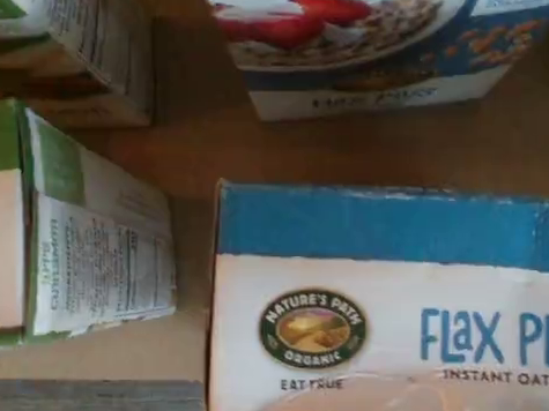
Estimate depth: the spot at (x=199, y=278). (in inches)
15.2 inches.
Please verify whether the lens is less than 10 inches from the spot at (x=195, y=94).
No.
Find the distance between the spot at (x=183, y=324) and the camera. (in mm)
384 millimeters.
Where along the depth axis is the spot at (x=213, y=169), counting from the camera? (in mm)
391 millimeters.
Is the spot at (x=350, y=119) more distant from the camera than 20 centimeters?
Yes.
